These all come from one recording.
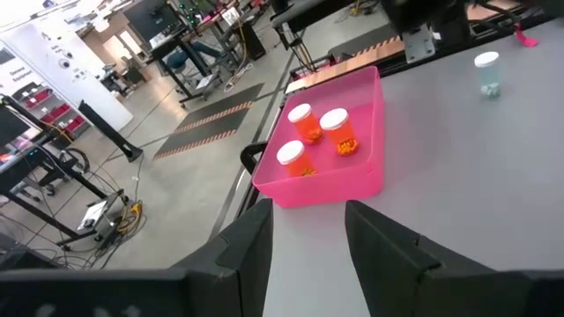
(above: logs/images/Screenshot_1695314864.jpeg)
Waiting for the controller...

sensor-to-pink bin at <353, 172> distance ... 35 centimetres.
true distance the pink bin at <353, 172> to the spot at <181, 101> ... 458 centimetres.
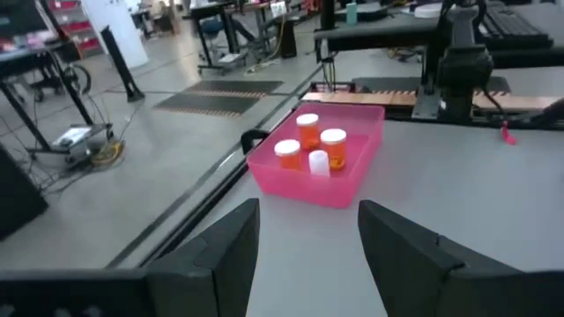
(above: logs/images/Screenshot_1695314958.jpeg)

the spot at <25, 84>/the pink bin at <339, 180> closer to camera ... The pink bin at <339, 180>.
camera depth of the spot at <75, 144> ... 260 centimetres.
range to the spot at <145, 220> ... 179 centimetres.
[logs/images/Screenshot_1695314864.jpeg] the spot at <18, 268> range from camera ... 186 centimetres.
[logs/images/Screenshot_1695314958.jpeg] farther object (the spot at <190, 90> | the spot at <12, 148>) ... The spot at <190, 90>.
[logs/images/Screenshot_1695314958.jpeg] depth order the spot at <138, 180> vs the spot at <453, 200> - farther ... The spot at <138, 180>.
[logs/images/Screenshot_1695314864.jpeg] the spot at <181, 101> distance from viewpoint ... 449 centimetres.
